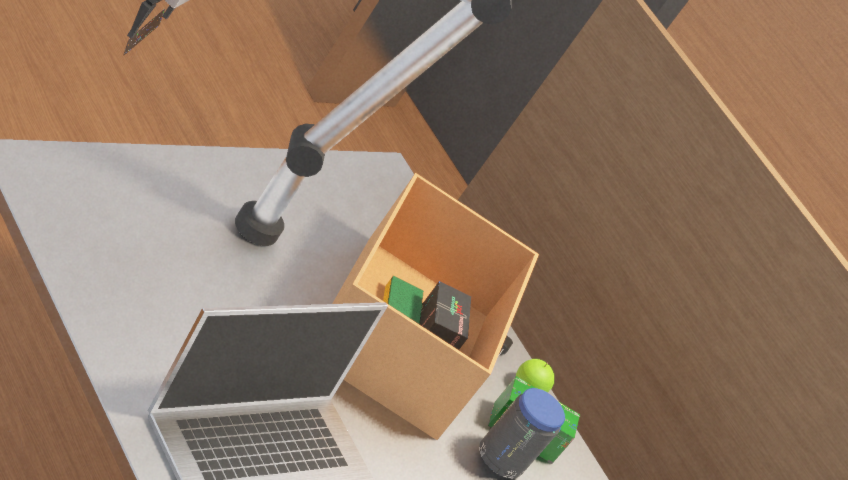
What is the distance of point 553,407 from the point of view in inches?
111.27

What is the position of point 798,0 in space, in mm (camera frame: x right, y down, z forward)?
(1474, -943, 6867)

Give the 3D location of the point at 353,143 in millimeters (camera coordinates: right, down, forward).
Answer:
(-183, -251, 4530)

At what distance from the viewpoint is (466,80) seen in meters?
4.664

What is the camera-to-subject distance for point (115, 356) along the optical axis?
8.532ft

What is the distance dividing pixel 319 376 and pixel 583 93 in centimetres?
97.1

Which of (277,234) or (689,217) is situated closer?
(277,234)

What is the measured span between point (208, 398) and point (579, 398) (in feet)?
3.374

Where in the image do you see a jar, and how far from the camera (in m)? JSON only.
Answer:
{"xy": [522, 433], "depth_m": 2.799}

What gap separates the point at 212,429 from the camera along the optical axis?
8.457 ft

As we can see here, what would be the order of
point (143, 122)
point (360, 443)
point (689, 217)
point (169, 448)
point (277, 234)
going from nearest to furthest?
point (169, 448) → point (360, 443) → point (277, 234) → point (689, 217) → point (143, 122)

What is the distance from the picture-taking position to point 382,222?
3056mm

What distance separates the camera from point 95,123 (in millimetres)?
4038

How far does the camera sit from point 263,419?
2.649m

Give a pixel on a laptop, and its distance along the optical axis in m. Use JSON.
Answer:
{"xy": [263, 394], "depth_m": 2.654}

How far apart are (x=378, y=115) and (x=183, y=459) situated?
228.8 cm

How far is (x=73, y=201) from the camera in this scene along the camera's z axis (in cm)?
280.0

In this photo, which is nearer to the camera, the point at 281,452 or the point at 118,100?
the point at 281,452

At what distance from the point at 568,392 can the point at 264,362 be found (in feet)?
3.231
